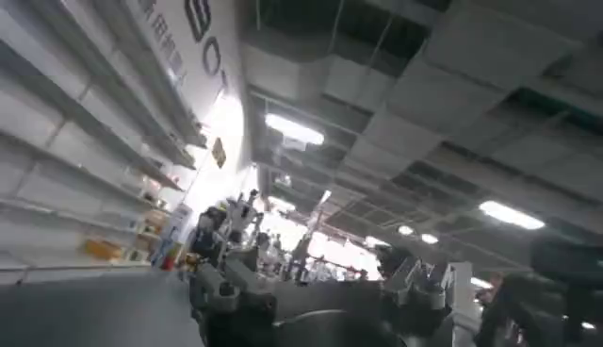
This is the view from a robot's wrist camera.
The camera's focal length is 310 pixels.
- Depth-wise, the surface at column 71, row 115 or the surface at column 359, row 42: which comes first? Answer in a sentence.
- Comparing how far the surface at column 71, row 115 and the surface at column 359, row 42 are from the camera, the nearer is the surface at column 71, row 115.
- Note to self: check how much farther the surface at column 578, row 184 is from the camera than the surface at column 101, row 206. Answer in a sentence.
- Subtracting the depth of the surface at column 101, row 206 from that of the surface at column 578, row 184 gives 1.98 metres.
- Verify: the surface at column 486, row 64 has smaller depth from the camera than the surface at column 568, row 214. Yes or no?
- Yes.
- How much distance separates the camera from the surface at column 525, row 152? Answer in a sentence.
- The surface at column 525, row 152 is at a depth of 4.75 metres.
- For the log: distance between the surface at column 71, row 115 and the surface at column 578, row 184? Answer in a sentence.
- Measured point to point, the surface at column 71, row 115 and the surface at column 578, row 184 are 6.56 metres apart.
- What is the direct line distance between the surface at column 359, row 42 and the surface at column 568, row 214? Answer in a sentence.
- Taking depth into account, the surface at column 359, row 42 and the surface at column 568, row 214 are 4.73 metres apart.
